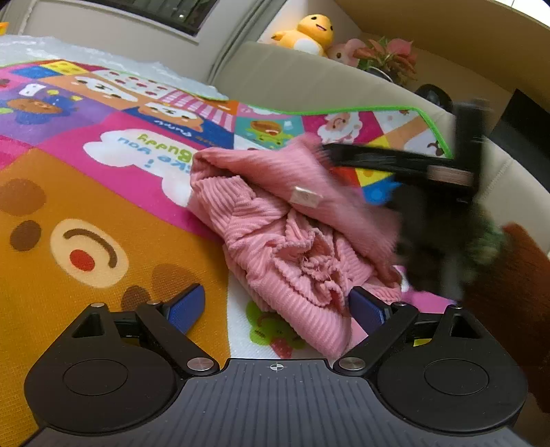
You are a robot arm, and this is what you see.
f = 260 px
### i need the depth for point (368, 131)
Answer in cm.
53.4 cm

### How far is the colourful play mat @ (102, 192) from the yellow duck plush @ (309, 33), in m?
1.307 m

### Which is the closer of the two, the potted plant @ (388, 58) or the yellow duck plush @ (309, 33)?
The potted plant

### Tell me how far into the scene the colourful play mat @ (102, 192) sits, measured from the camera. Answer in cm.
15.4 cm

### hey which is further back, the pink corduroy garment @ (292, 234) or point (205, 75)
Point (205, 75)

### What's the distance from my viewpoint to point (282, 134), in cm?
64.5 cm

